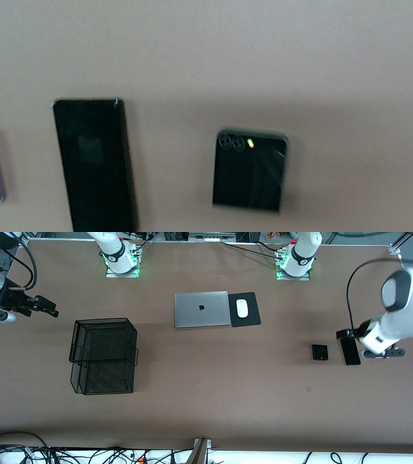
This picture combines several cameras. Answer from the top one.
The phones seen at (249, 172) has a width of 6.9 cm.
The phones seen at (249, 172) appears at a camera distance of 39.5 cm.
